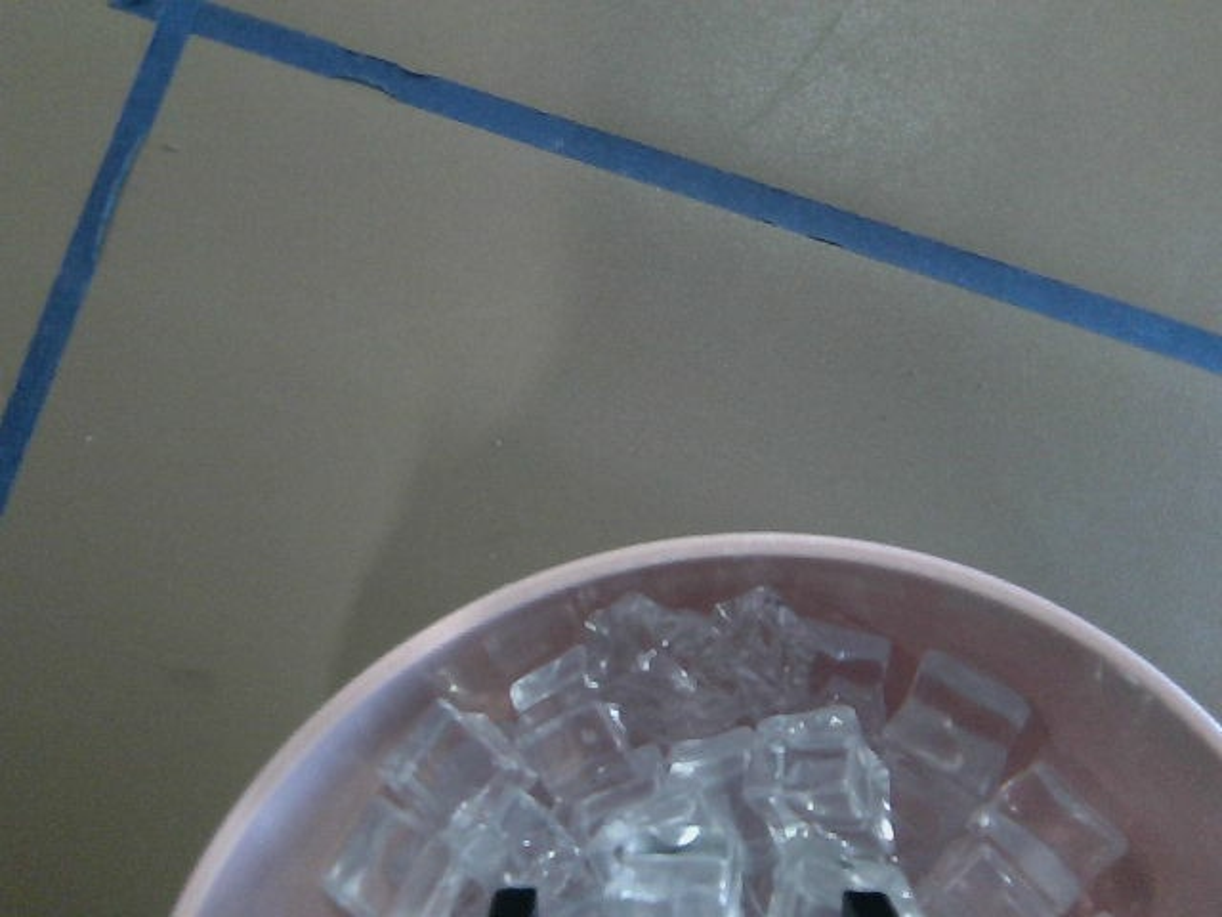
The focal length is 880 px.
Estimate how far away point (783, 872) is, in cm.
17.2
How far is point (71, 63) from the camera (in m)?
0.248
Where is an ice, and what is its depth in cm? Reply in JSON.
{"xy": [816, 778], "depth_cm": 17.9}
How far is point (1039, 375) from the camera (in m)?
0.239
